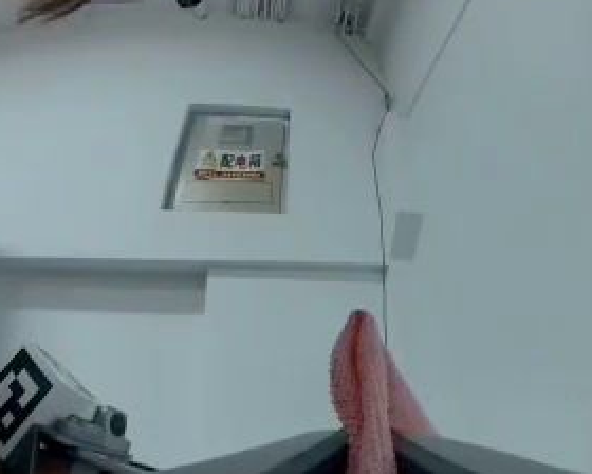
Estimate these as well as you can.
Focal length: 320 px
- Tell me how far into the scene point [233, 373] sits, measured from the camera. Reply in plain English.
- The photo places point [233, 373] at a depth of 1035 mm.
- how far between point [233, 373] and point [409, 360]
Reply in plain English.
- A string stretched from point [233, 373] to point [409, 360] would measure 653 mm.
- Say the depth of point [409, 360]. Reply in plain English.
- Relative to the camera, point [409, 360] sits at a depth of 1108 mm.
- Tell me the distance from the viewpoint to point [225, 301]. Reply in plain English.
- Point [225, 301] is at a depth of 1137 mm.
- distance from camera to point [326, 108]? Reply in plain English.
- The camera is separated from point [326, 108] by 1496 mm.
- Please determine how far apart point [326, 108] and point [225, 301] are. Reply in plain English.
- The segment joining point [326, 108] and point [225, 301] has a length of 992 mm.
